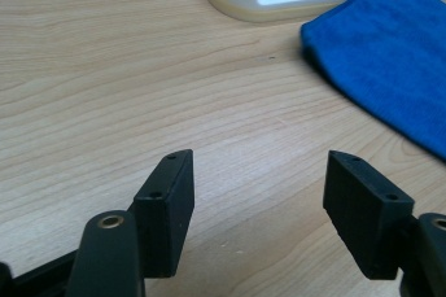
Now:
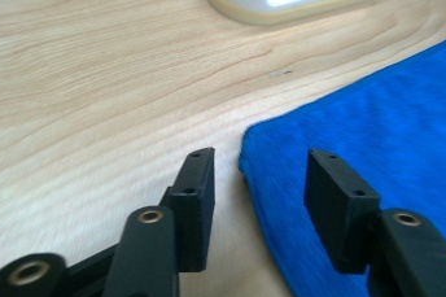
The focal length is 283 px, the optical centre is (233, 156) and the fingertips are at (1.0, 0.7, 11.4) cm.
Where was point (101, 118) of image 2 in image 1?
[118, 77]
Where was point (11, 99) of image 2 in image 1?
[45, 58]
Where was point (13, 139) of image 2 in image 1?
[47, 86]
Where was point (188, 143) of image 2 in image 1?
[188, 101]
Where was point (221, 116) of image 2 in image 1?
[214, 84]
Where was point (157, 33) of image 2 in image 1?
[165, 20]
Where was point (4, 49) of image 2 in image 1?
[39, 22]
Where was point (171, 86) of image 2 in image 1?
[175, 59]
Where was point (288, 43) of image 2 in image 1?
[273, 37]
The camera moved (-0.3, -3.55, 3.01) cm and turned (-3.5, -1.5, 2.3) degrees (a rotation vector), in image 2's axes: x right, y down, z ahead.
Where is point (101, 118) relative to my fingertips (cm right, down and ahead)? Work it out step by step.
Same point in image 1: (118, 77)
Lens distortion: small
Without the rotation = (118, 77) rotated by (3.5, 1.5, -2.3) degrees = (121, 64)
Shift in y = 64 - 118 = -54 px
Pixels from centre = 64 - 156 = -92 px
Depth = (focal length * move down - pixels from centre * move ahead) / shift = (283 * (-3.55) - (-92) * 3.01) / (-54) = (-1004.65 - (-276.92)) / (-54) = -727.73 / (-54) = 13.5 cm
Right of the camera = (x - centre x) * depth / focal length = (101 - 233) * 13.5 / 283 = -6.3 cm
Down from the camera = (y - centre y) * depth / focal length = (118 - 156) * 13.5 / 283 = -1.8 cm
Offset = (right, down, depth) - fingertips = (-6.3, -1.8, 13.5) - (1.0, 0.7, 11.4) = (-7.3, -2.5, 2.1) cm
Between the fingers? no
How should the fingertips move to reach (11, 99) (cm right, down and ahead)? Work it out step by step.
Same point in image 1: (45, 58)
Lens distortion: small
Without the rotation = (45, 58) rotated by (3.5, 1.5, -2.3) degrees = (47, 48)
Shift in y = 48 - 99 = -51 px
Pixels from centre = 48 - 156 = -108 px
Depth = (focal length * move down - pixels from centre * move ahead) / shift = (283 * (-3.55) - (-108) * 3.01) / (-51) = (-1004.65 - (-325.08)) / (-51) = -679.57 / (-51) = 13.3 cm
Right of the camera: about -10.6 cm
Down from the camera: about -2.7 cm
Offset = (right, down, depth) - fingertips = (-10.6, -2.7, 13.3) - (1.0, 0.7, 11.4) = (-11.6, -3.4, 1.9) cm
Between the fingers? no
